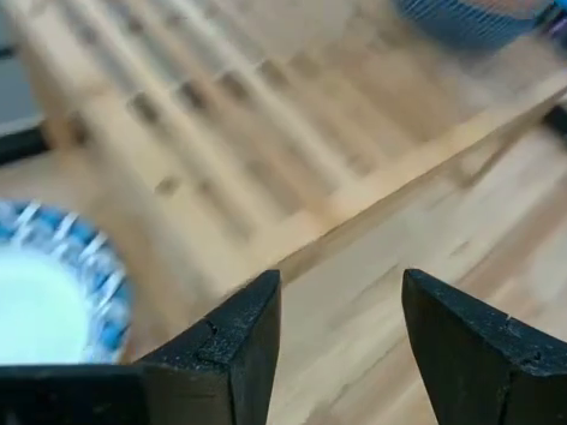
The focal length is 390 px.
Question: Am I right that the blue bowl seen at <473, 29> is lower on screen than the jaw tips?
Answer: No.

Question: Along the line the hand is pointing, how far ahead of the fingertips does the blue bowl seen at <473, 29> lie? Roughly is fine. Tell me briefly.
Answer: The blue bowl seen at <473, 29> is 20 centimetres ahead.

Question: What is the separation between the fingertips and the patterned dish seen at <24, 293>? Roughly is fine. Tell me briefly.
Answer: Around 27 centimetres, I'd say.

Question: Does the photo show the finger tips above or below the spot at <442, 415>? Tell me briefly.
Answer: In the photo, the finger tips are above the spot at <442, 415>.

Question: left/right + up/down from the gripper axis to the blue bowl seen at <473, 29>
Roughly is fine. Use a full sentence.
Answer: It's 10 centimetres right and 9 centimetres up in the gripper's frame.

